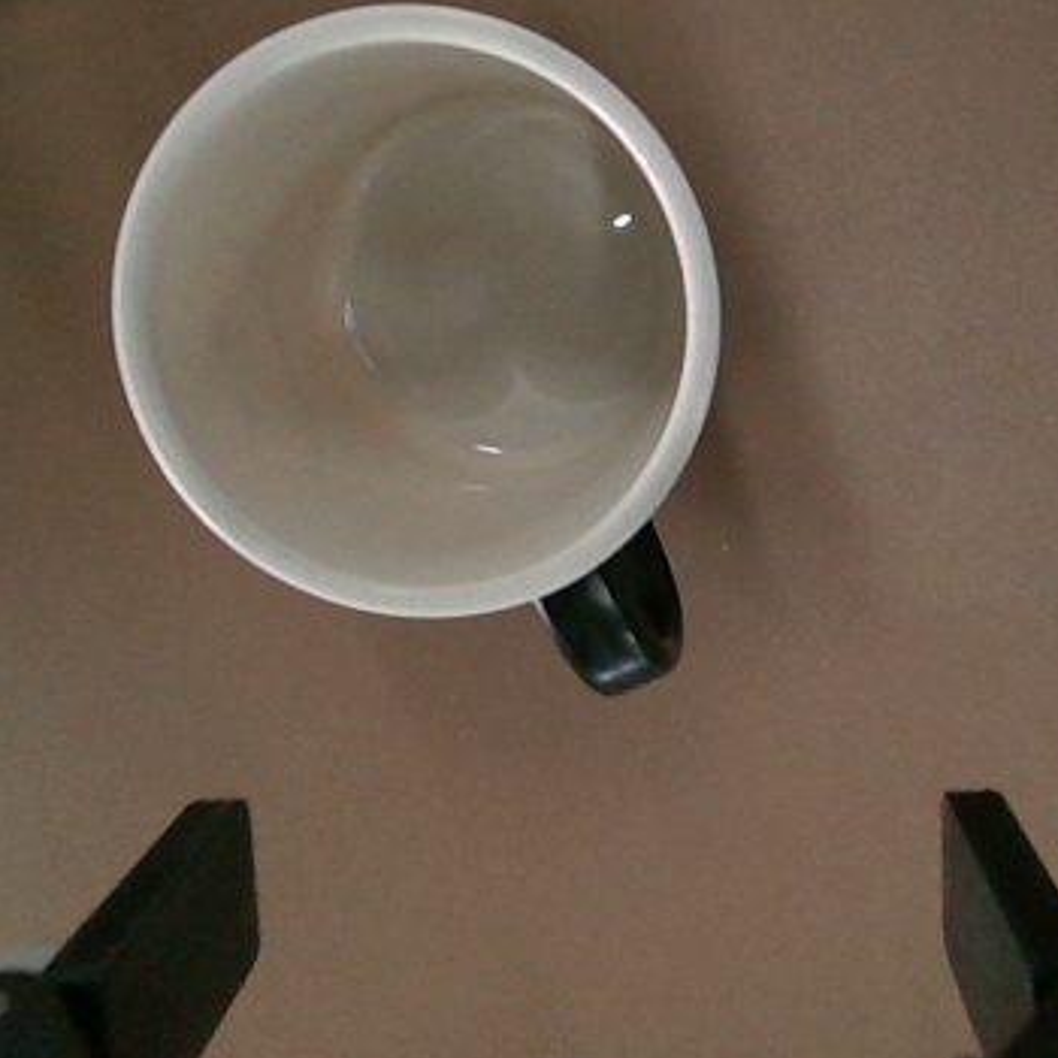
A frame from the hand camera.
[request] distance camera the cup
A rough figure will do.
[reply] 27 centimetres
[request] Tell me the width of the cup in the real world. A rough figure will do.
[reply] 9 centimetres
